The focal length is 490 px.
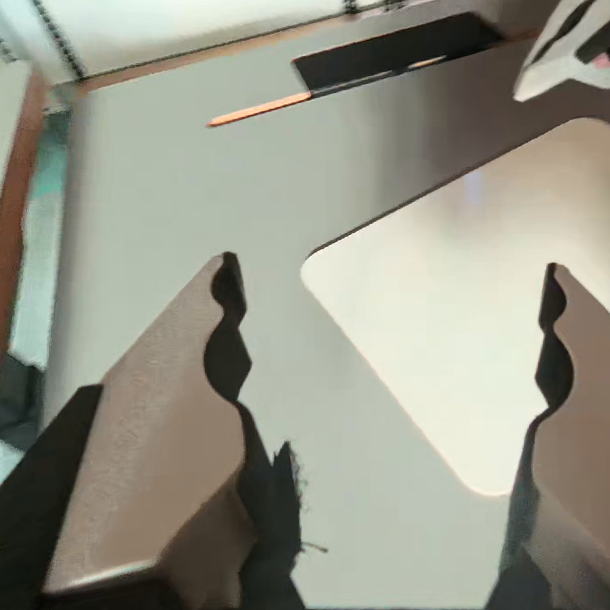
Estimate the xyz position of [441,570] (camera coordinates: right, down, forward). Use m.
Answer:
(0.069, 0.133, 0.235)

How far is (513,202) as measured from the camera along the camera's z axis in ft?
1.26

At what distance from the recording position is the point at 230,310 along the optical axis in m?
0.12

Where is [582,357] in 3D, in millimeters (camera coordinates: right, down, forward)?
(54, 10, 86)

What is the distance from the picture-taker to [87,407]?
0.09m

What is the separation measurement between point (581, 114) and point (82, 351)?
18.95 inches

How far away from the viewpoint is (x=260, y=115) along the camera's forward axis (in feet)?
1.86

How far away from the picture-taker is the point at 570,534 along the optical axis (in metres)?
0.06

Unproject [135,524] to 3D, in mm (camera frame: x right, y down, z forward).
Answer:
(-22, 29, 70)

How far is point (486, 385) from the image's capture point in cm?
28.9

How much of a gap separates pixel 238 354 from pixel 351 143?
1.403ft

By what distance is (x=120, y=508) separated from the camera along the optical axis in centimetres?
7.2

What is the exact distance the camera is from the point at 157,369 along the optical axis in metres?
0.10

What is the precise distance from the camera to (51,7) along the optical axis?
2.10m
